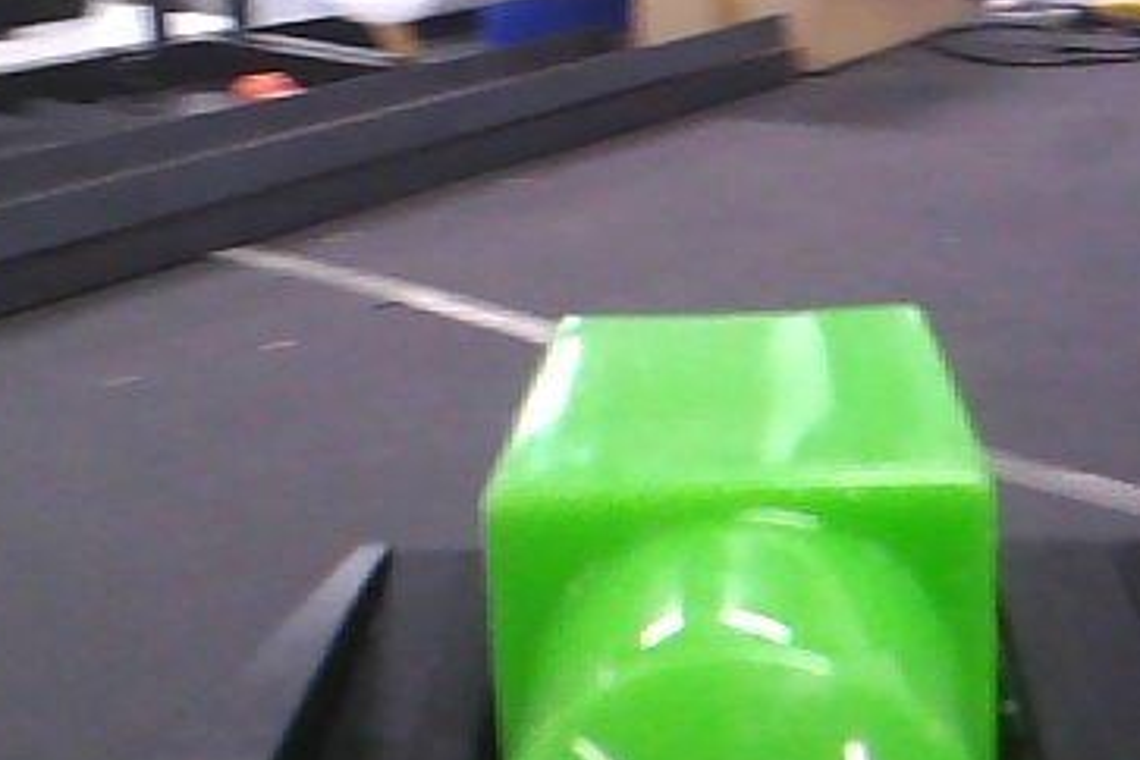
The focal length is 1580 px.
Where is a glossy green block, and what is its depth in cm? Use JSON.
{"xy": [742, 507], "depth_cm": 9.8}
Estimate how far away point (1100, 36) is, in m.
2.124
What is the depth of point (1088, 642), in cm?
10.5
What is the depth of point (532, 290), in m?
1.213
